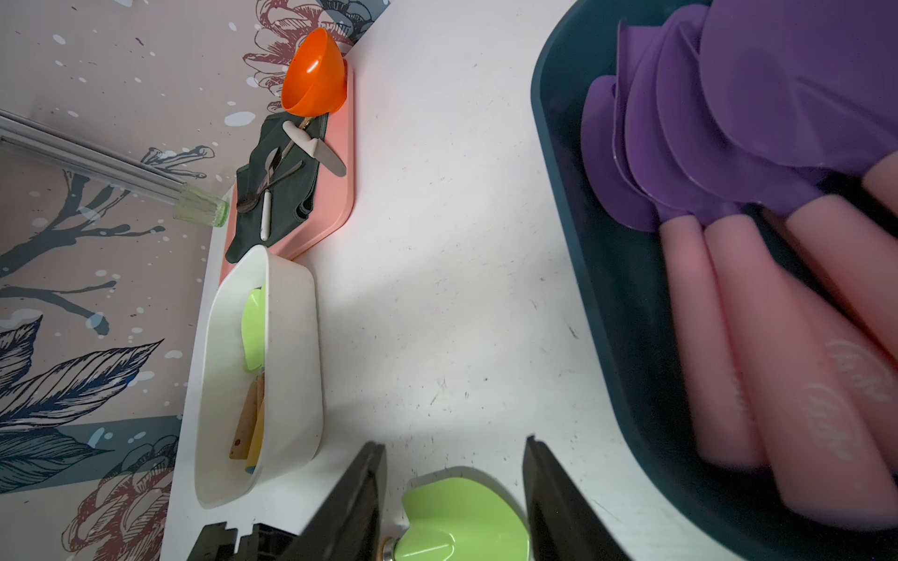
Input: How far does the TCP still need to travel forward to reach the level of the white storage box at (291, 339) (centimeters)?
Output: 20.4 cm
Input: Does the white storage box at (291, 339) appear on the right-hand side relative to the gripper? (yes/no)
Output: no
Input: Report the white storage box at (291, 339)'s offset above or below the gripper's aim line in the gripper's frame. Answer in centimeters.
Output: 11.4 cm down
